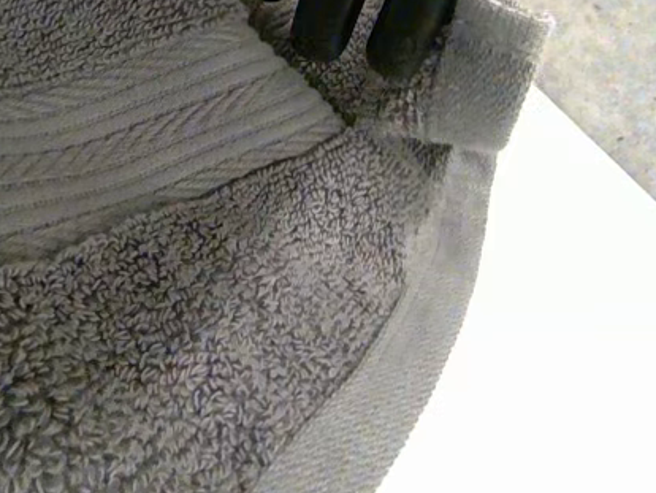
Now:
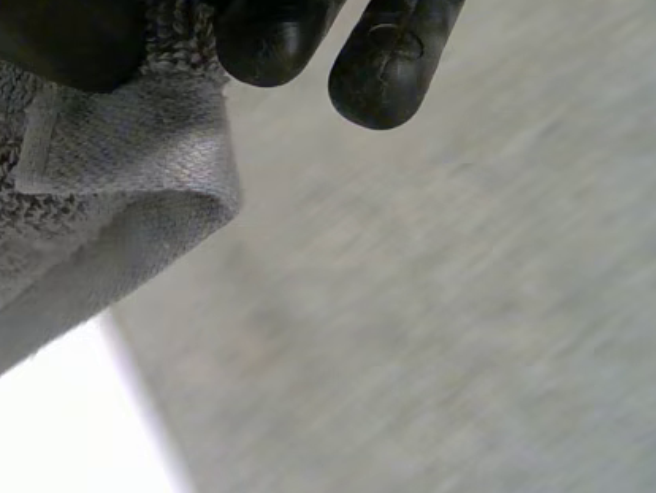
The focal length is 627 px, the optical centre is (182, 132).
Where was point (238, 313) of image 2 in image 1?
out of view
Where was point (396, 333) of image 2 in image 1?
out of view
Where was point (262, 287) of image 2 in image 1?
out of view
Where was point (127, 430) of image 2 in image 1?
[627, 185]
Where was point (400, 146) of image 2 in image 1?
out of view
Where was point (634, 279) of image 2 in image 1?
out of view
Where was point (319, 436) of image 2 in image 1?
out of view
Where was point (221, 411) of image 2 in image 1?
out of view
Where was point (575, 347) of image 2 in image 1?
out of view
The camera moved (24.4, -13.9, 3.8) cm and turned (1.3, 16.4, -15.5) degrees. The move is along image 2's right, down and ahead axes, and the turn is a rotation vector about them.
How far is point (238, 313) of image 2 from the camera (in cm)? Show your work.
Same point in image 1: out of view, so can't triangulate
Depth: about 59.7 cm
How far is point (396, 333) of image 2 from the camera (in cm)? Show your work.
Same point in image 1: out of view, so can't triangulate
Depth: about 54.9 cm
